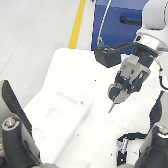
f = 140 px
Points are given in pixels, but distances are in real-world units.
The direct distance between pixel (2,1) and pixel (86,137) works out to 111.5 in.
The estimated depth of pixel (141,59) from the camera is 12.3 in.
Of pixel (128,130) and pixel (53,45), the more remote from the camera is pixel (53,45).
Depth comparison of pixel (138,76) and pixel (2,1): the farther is pixel (2,1).
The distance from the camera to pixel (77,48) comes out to 67.6 in.
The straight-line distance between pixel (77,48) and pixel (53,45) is 11.6 in.
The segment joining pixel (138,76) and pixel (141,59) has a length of 1.6 in.
